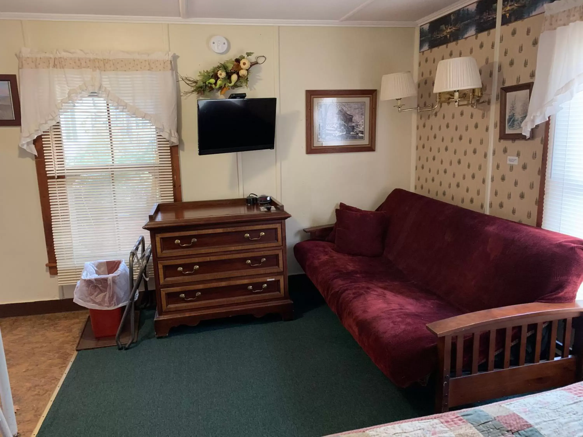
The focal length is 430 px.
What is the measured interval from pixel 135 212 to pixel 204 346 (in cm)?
136

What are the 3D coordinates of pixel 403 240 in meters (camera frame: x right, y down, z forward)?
(0.89, 0.17, 3.39)

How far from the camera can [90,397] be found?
2.51 m

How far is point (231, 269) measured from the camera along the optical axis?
326cm

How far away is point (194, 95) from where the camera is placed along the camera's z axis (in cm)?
360

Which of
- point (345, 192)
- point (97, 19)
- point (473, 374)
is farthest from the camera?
point (345, 192)

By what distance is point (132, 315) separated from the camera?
10.2ft

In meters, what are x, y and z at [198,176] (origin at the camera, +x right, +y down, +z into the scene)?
(-0.81, -0.37, 3.71)

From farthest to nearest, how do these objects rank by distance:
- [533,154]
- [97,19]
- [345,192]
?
1. [345,192]
2. [97,19]
3. [533,154]

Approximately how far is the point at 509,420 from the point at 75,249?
3.40 m

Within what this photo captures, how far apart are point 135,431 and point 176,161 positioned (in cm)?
214

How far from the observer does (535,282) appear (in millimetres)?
2191

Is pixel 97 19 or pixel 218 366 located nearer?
pixel 218 366

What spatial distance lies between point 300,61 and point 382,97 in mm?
790

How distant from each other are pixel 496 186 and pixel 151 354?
8.77ft

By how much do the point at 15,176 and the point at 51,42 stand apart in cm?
110

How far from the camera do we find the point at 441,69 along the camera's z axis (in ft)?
9.50

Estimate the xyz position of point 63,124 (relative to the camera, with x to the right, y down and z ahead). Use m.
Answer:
(-1.82, -0.75, 3.39)

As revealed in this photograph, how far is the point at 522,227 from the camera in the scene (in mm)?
2484

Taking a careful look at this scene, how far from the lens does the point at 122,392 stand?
255 cm

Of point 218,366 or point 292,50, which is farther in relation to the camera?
point 292,50

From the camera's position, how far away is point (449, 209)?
3086 mm

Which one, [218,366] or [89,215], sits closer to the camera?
[218,366]
